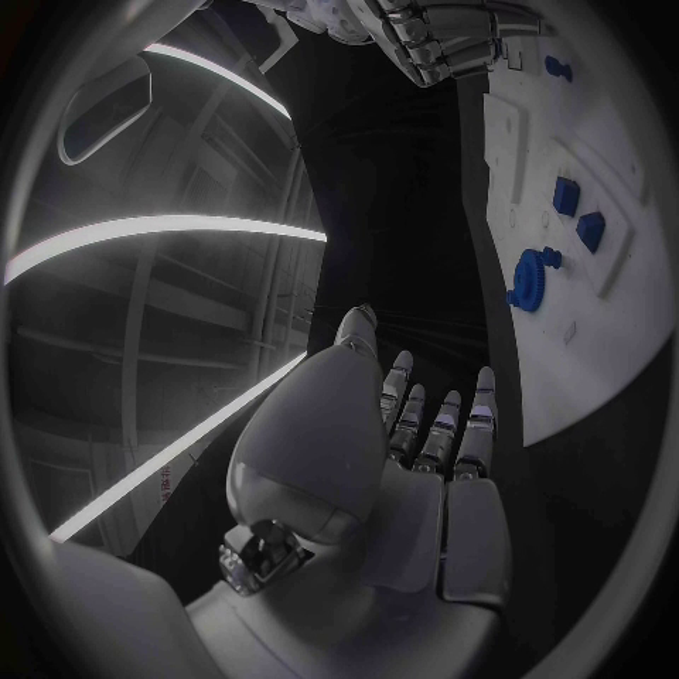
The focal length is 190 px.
Quick one: depth of pixel (478, 251)?
Answer:
39.5 cm
Quick one: depth of pixel (480, 218)?
Answer:
35.7 cm
Quick one: depth of pixel (321, 171)?
Answer:
139.4 cm
